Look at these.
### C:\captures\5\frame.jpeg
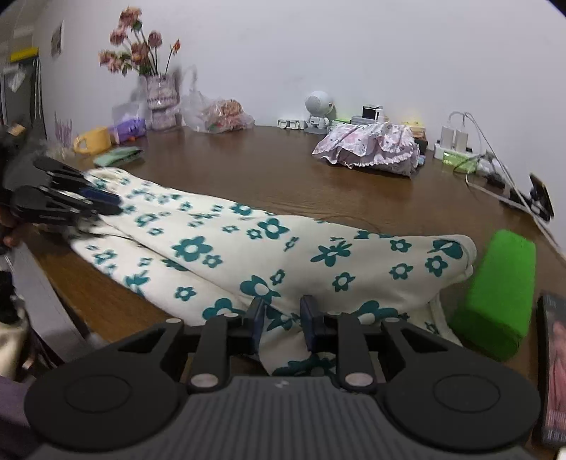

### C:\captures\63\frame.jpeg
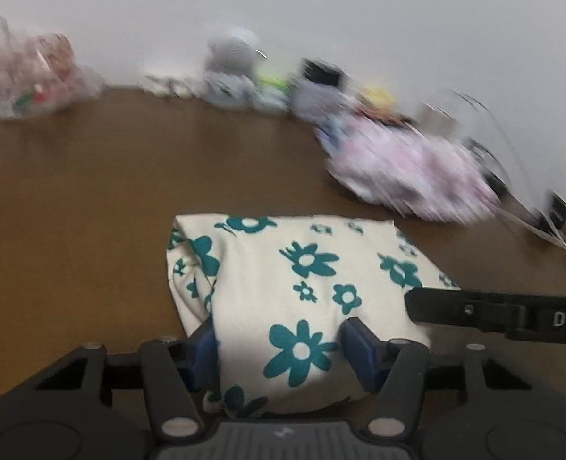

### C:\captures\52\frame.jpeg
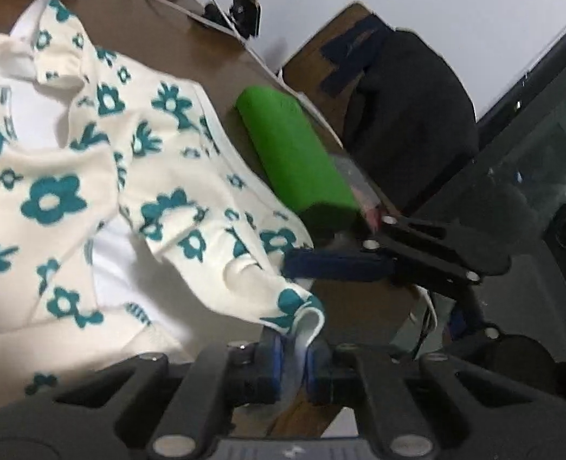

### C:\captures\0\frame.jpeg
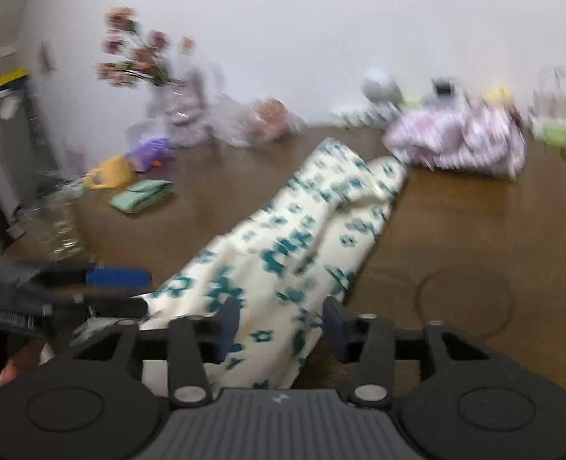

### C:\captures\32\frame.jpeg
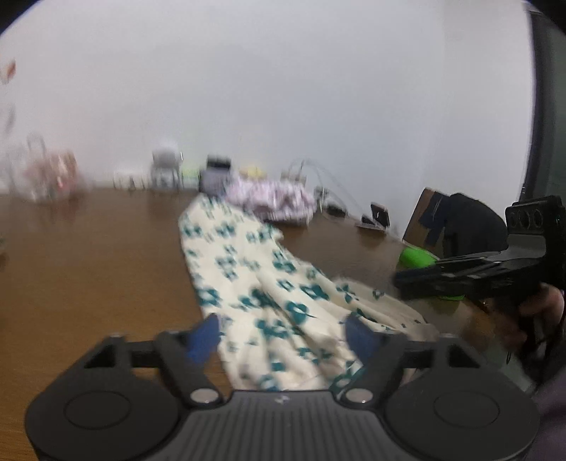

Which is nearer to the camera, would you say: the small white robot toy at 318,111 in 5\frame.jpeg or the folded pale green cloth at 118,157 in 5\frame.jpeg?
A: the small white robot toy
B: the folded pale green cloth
B
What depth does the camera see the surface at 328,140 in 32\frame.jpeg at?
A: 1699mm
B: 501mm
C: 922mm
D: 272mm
C
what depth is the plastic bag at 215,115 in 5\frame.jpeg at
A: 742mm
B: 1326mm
A
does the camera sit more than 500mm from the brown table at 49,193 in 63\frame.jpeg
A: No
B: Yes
A
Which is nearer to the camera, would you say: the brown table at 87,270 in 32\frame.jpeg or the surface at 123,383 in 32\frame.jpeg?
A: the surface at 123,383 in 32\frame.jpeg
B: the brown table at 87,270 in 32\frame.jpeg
A
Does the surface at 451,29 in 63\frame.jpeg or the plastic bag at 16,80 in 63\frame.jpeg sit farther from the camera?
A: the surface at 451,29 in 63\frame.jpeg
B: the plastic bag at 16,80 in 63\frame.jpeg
A
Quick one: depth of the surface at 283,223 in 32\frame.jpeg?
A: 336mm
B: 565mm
B
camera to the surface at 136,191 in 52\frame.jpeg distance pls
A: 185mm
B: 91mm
A
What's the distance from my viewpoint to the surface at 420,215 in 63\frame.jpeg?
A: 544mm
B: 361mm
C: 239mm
B
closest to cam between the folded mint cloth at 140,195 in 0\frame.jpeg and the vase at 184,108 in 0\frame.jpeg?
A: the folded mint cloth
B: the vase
A
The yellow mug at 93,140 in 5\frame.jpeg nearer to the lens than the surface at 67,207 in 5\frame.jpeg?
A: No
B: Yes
A
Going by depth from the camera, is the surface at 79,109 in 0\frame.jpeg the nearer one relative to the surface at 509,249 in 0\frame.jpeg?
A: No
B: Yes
A
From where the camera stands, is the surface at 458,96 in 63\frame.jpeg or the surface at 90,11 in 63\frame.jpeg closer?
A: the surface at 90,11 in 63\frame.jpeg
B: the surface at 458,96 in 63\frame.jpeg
A
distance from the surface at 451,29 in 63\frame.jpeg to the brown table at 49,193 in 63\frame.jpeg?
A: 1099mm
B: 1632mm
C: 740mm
C
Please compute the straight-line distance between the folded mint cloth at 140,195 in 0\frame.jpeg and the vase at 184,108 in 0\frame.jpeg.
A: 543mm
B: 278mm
A
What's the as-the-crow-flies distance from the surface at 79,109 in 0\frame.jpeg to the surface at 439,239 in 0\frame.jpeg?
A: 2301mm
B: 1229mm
A
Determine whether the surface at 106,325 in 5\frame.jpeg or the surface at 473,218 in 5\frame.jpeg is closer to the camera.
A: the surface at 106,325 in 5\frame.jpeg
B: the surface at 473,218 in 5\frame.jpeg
A
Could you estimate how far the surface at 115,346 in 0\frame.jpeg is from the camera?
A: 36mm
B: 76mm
B
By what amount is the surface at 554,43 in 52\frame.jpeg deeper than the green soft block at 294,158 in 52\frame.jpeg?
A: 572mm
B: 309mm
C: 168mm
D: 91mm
A
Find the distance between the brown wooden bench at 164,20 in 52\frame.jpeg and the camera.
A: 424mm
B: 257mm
A
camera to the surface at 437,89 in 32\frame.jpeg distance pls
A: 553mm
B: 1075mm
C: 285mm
B
